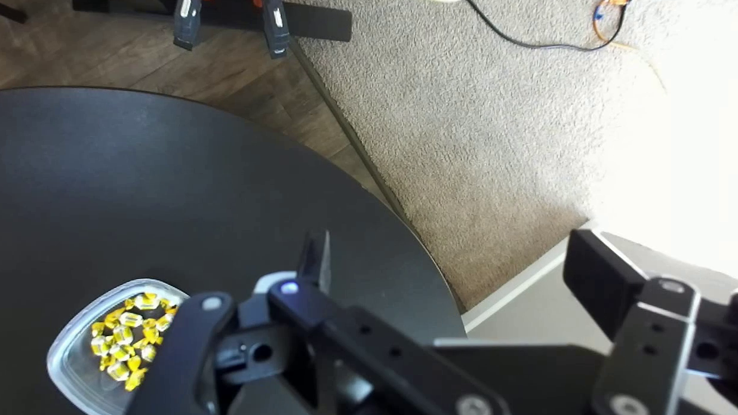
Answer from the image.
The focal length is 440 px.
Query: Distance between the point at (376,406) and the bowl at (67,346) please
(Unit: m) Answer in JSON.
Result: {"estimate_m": 0.57}
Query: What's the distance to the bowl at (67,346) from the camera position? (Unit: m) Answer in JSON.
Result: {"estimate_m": 0.51}
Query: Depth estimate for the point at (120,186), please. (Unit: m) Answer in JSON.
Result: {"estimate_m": 0.52}
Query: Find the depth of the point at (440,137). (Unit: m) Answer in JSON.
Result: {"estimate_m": 1.43}
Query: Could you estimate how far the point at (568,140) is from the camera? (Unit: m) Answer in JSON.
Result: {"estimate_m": 1.53}
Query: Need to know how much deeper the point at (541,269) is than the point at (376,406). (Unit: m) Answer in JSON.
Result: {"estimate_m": 1.44}
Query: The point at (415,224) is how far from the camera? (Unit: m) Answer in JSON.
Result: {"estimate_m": 1.48}
